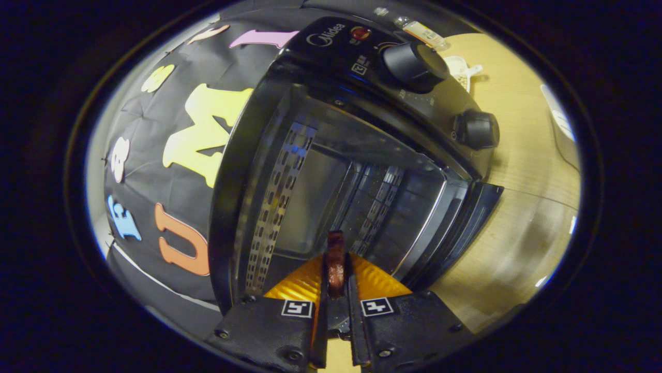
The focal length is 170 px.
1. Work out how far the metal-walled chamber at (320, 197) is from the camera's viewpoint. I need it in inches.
12.1 in
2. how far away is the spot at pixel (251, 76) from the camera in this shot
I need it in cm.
36.1 cm
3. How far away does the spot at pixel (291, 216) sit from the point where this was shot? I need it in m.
0.298 m
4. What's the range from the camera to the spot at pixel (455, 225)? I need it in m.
0.115 m
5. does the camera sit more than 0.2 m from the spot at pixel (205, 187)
yes
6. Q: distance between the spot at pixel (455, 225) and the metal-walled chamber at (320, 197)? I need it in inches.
9.2 in
